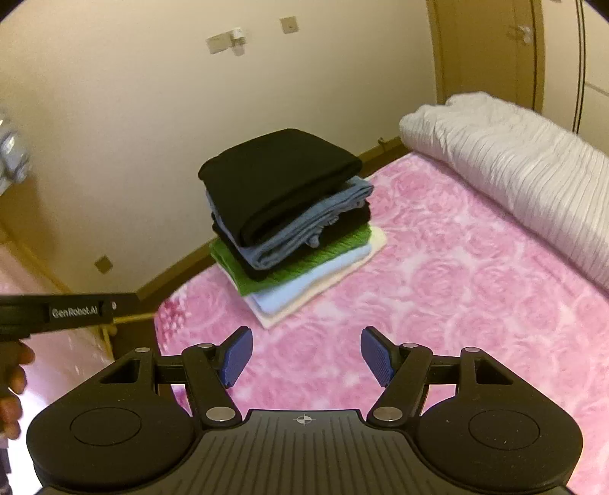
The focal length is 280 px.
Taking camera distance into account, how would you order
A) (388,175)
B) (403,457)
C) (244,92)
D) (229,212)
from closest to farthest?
(403,457) < (229,212) < (388,175) < (244,92)

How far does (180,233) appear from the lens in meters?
1.406

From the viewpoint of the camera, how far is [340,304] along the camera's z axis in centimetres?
57.1

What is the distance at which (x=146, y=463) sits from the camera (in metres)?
0.039

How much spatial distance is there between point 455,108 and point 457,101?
0.273 ft

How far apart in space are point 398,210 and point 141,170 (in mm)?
1102

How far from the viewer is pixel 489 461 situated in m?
0.037

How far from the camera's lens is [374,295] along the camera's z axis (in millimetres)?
564

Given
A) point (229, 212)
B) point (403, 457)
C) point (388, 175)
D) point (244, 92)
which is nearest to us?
point (403, 457)

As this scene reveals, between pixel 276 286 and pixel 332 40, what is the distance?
4.340 ft

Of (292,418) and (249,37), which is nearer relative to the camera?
(292,418)

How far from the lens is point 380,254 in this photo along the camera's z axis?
2.041ft

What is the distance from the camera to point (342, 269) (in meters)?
0.601

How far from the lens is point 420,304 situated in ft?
1.714

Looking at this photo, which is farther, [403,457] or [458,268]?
[458,268]

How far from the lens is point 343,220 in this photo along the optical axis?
0.529m

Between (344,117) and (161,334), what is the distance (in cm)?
141.9

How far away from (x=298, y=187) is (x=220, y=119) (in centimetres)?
98.0

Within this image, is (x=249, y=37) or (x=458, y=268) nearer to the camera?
(x=458, y=268)

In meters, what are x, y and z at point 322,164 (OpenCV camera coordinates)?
(0.036, -0.167, 0.461)

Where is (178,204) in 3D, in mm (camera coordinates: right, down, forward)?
(-614, -295, 1307)

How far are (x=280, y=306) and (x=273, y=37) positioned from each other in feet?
3.993

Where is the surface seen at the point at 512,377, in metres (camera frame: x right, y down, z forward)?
(0.064, 0.035, 0.063)
